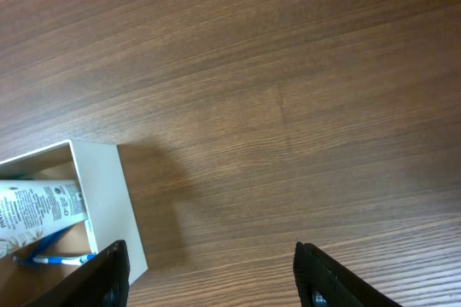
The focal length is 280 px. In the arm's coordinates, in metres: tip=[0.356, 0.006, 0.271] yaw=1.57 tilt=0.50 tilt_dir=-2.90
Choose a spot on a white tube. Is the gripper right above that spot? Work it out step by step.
White tube: pixel (5, 212)
Where the gripper would land: (246, 189)
Offset right in the picture ~ -0.205 m
Offset up in the picture ~ -0.011 m
Picture right, in the arm's axes = (cos(yaw), sin(yaw)) = (cos(1.57), sin(1.57)) = (0.001, 1.000)
Picture up, in the arm's axes = (-sin(yaw), cos(yaw)) = (-1.000, 0.001)
Move = offset right * picture right + offset up * picture up = -0.205 * (0.001, 1.000) + (-0.011) * (-1.000, 0.001) = (0.011, -0.205) m
Target = tip + move = (0.356, 0.006) + (0.011, -0.205) = (0.367, -0.199) m
Distance to move = sqrt(0.011**2 + (-0.205)**2) = 0.205 m
Lined up (within 0.02 m)? 0.205 >= 0.02, so no
